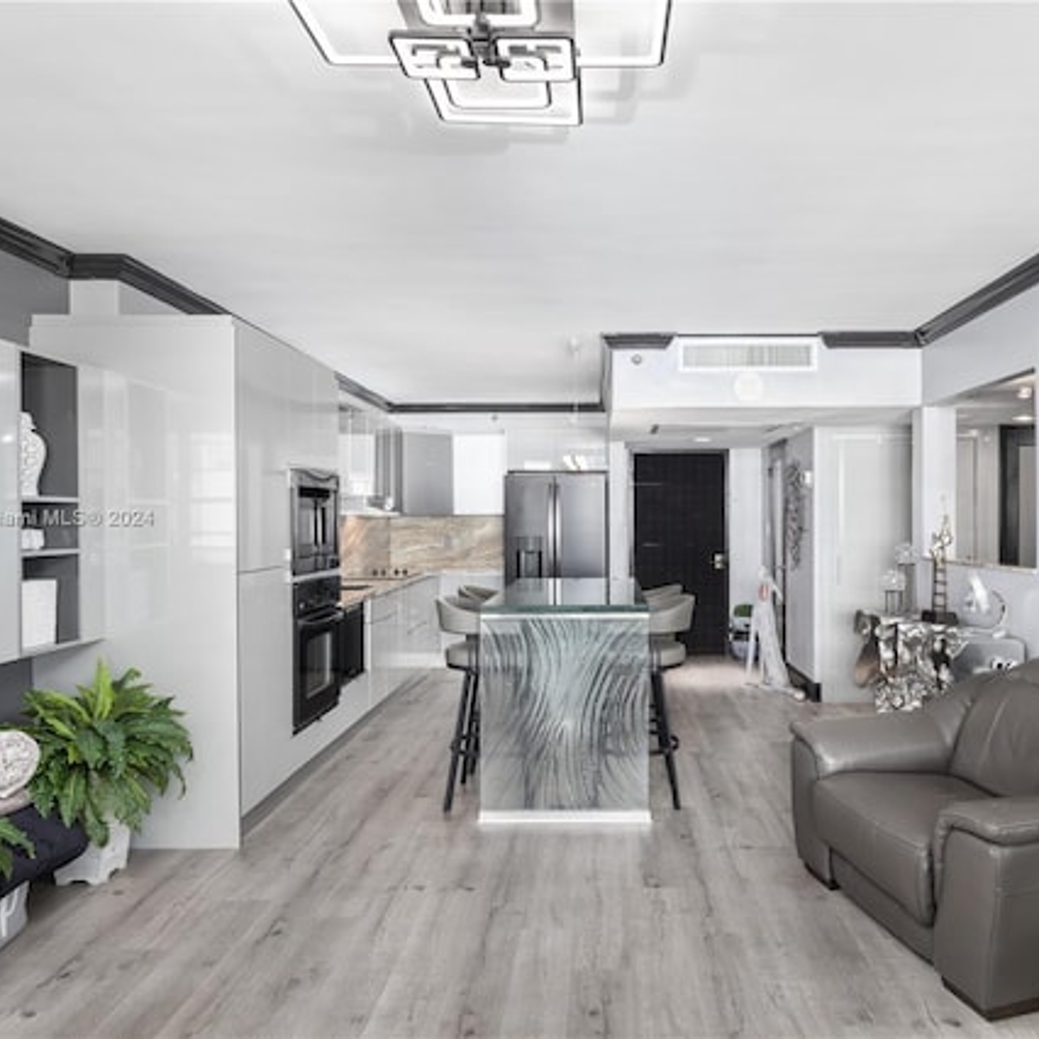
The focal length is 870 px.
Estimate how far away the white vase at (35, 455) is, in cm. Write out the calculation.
Edge pixels: (30, 413), (30, 498)
Actual size ≈ 31.7 cm
Size in the image = 498 − 413 = 85 px
Depth = focal length × actual size ÷ size in the image = 870 × 31.7 ÷ 85 = 324.5 cm
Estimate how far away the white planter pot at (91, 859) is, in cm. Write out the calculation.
Edge pixels: (58, 886), (125, 825)
Actual size ≈ 35.0 cm
Size in the image = √((125 − 58)² + (886 − 825)²) = 91 px
Depth = focal length × actual size ÷ size in the image = 870 × 35.0 ÷ 91 = 334.6 cm
